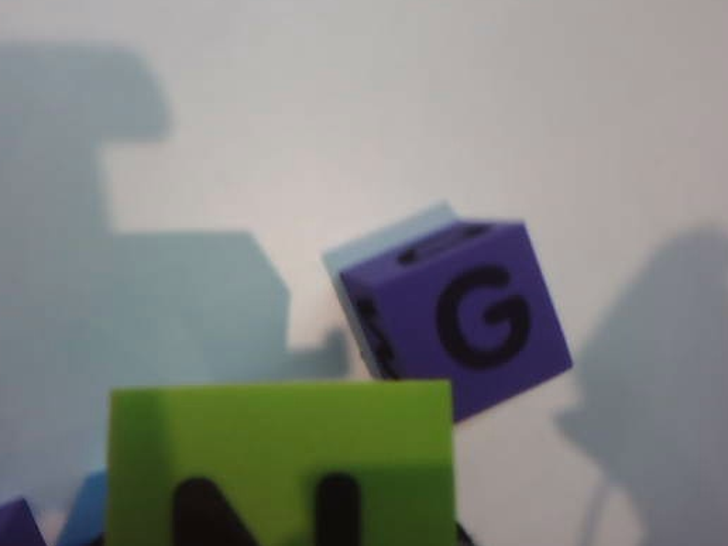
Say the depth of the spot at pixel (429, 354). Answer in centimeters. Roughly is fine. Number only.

19

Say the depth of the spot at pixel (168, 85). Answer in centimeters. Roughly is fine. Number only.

21

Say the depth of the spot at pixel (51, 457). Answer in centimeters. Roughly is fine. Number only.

21

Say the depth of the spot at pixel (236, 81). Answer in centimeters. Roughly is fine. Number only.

22

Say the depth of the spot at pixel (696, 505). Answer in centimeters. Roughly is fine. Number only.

28

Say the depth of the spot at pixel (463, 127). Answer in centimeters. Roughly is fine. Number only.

24

